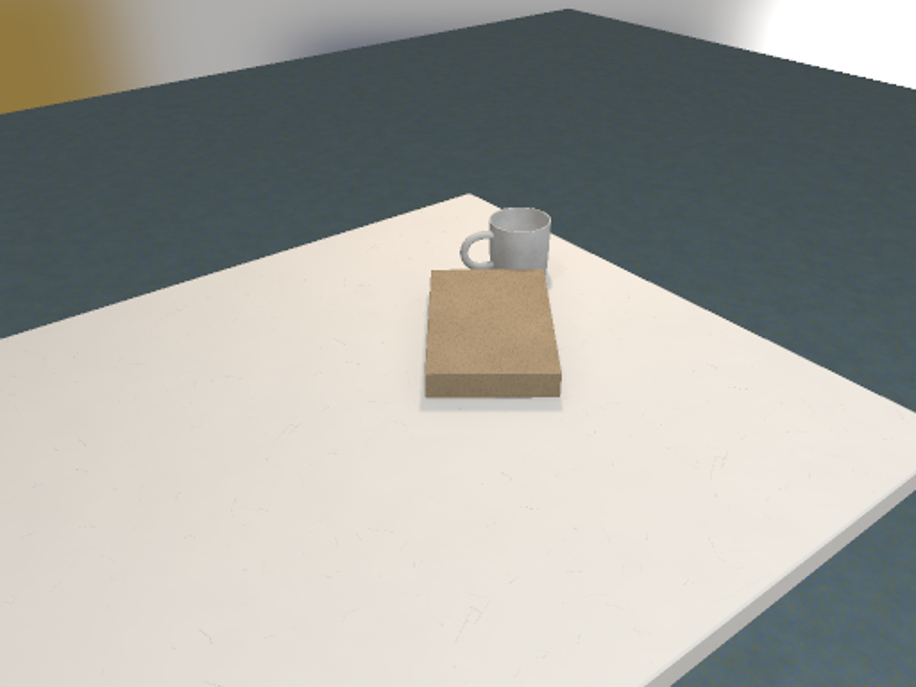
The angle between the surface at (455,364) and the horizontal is 1 degree.
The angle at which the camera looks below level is 32 degrees.
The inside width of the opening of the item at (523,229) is 2.8 inches.
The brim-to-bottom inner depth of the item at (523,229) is 2.6 inches.
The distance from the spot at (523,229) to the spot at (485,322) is 8.5 inches.
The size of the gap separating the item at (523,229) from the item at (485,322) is 0.5 inches.
